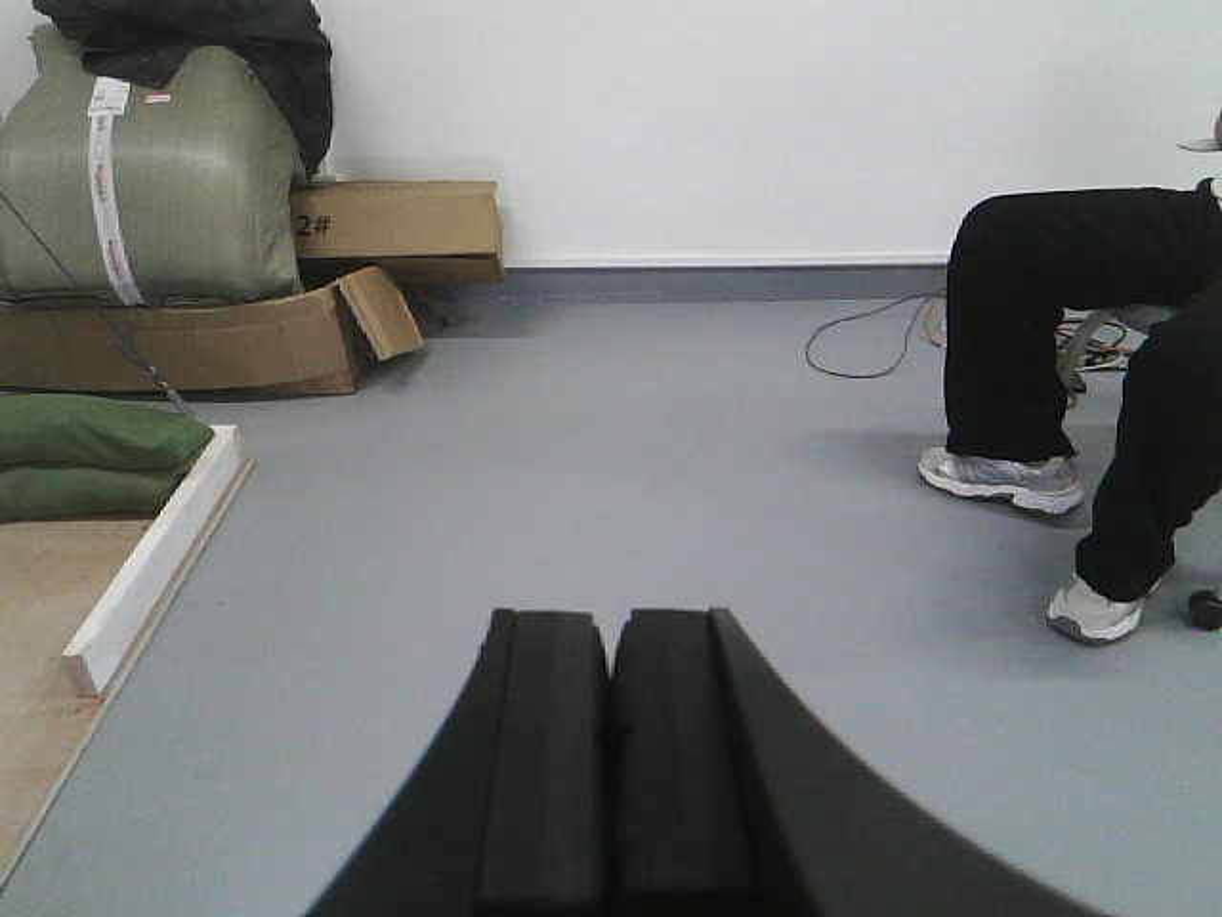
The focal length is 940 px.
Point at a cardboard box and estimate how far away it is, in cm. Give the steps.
Position in the image: (426, 230)
Opposite edges: (397, 182), (397, 279)
Apparent span = 279 - 182 = 97 px
Actual span ≈ 25.4 cm
Distance = focal length · actual span / apparent span = 940 · 25.4 / 97 = 246.1 cm
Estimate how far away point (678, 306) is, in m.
2.643
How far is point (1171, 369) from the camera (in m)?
1.208
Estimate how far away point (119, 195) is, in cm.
194.0
